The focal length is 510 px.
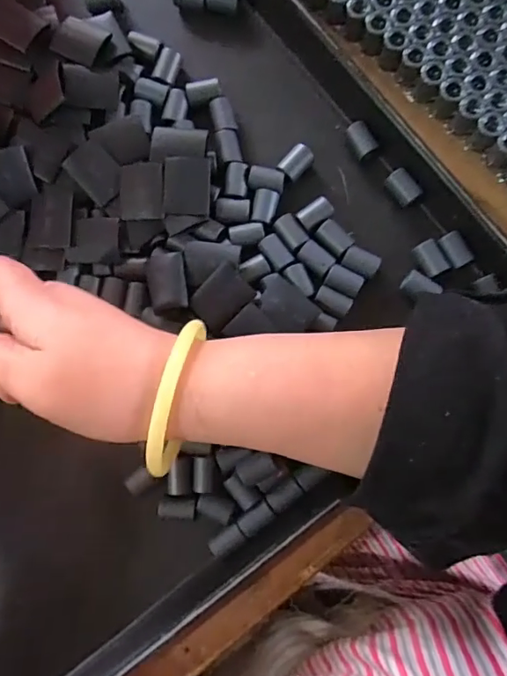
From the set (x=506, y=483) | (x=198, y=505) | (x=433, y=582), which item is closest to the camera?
(x=506, y=483)

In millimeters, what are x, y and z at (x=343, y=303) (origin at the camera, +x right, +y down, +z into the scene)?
(50, -19, 284)

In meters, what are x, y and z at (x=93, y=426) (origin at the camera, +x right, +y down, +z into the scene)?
(-0.064, 0.035, 0.203)

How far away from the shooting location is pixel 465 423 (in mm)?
198

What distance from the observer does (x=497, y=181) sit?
29.5 cm

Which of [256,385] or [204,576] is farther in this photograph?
[204,576]

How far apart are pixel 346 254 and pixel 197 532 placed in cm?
17.7

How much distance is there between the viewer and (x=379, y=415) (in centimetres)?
20.2

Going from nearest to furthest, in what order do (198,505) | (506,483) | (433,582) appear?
(506,483) < (198,505) < (433,582)

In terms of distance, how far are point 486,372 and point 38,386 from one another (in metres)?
0.176

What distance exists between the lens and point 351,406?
20.4cm

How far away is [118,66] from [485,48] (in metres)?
0.210

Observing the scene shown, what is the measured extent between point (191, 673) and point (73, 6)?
16.39 inches

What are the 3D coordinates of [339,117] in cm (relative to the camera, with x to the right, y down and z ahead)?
(5.1, -13.2, 30.4)

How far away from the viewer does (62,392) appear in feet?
0.653

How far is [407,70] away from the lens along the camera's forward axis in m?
0.294

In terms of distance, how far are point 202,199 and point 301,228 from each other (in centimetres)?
5.9

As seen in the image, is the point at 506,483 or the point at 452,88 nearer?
the point at 506,483

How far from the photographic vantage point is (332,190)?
0.301m

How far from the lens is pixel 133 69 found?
30.4 centimetres

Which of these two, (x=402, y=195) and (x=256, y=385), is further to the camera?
(x=402, y=195)

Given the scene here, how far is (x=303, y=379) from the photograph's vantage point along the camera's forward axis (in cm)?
20.6
